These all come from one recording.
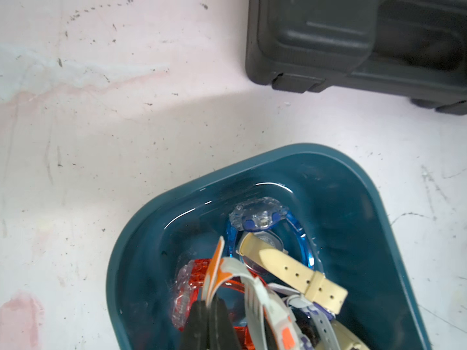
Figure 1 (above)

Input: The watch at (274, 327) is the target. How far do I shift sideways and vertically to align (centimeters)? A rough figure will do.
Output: 3 cm right, 1 cm down
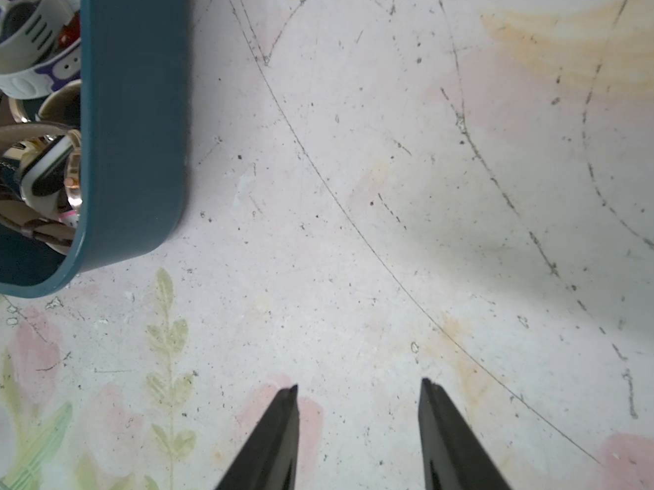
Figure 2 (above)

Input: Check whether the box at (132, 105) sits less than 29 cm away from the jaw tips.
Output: yes
